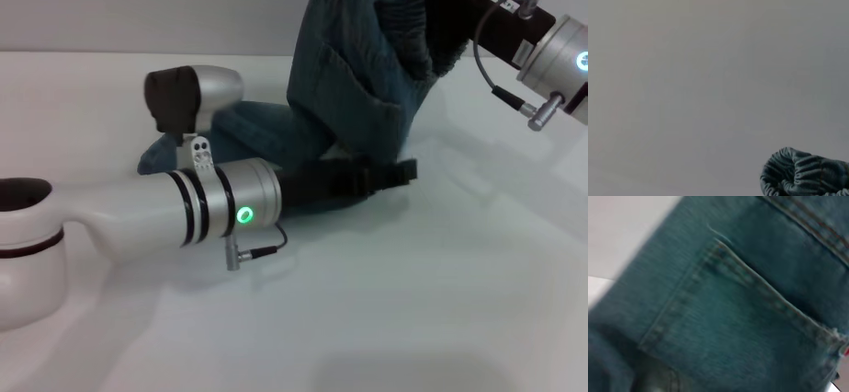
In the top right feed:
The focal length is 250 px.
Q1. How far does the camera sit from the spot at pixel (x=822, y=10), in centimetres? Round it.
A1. 26 centimetres

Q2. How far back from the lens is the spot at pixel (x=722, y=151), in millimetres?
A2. 463 millimetres

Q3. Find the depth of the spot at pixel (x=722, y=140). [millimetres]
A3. 440 millimetres

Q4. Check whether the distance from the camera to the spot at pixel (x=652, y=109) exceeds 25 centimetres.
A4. yes

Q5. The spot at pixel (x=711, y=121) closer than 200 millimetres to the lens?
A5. no

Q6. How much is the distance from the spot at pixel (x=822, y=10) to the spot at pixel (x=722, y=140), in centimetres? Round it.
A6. 27 centimetres

